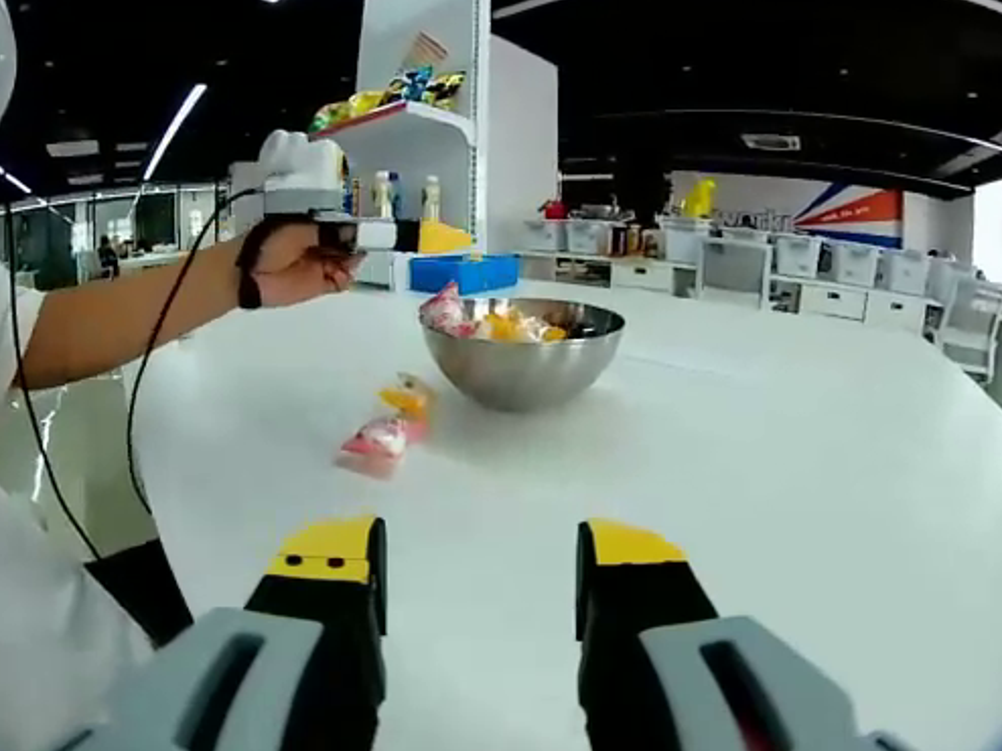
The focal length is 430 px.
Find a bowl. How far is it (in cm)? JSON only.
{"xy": [514, 376], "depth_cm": 34.1}
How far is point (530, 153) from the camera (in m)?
3.429
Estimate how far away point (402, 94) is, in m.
1.130
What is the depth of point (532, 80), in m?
3.330
